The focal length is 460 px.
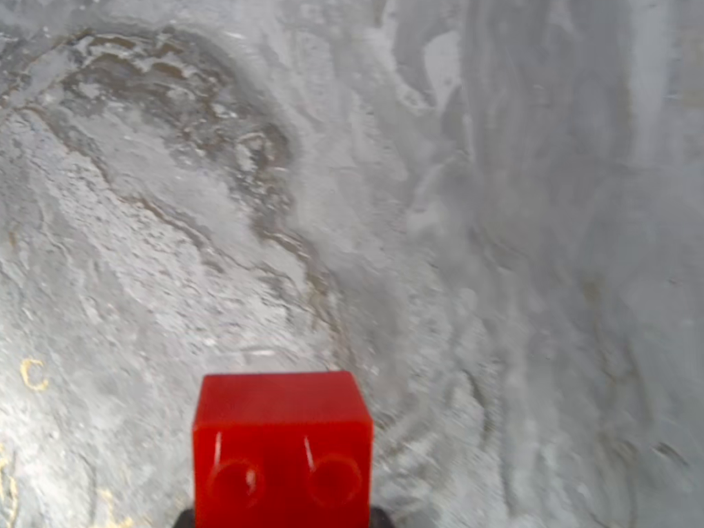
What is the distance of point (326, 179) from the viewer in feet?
0.721

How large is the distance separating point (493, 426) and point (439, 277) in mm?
80

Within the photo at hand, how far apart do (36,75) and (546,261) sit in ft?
0.835

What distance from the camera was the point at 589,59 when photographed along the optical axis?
25.9cm

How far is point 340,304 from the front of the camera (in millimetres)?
224

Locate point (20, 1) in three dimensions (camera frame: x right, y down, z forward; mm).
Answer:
(-138, -102, 177)

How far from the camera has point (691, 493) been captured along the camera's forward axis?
0.291 m

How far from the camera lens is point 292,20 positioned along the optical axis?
212 mm

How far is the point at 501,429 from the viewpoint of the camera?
253 millimetres

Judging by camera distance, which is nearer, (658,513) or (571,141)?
(571,141)

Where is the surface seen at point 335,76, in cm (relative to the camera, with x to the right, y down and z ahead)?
(-0.9, -8.1, 21.9)

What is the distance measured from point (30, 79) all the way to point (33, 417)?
0.136 m

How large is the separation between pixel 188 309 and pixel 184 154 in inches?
2.56

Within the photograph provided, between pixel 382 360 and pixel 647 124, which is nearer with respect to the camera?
pixel 382 360

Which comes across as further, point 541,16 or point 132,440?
point 541,16

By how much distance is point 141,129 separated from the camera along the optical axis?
0.193 m

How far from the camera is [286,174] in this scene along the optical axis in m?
0.214

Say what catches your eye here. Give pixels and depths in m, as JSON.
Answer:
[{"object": "red brick", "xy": [284, 442], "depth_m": 0.077}]
